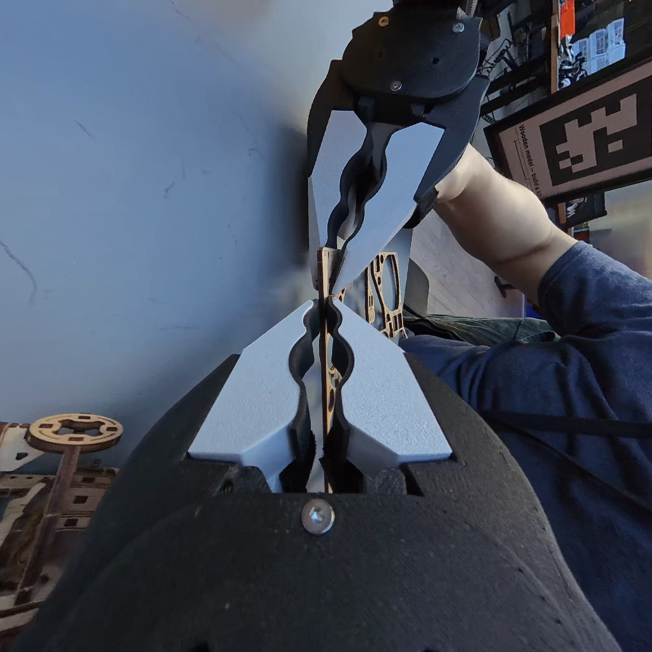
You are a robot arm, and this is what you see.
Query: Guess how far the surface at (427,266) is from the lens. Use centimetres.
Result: About 200.3 centimetres from the camera.
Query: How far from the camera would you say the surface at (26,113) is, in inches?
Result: Around 3.8 inches.
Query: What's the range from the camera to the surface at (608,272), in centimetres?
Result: Depth: 32.6 centimetres.
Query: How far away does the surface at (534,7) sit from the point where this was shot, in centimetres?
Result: The surface at (534,7) sits about 316.4 centimetres away.
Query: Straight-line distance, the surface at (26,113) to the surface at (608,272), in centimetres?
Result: Somewhere around 49.8 centimetres.
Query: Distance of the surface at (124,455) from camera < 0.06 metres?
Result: no
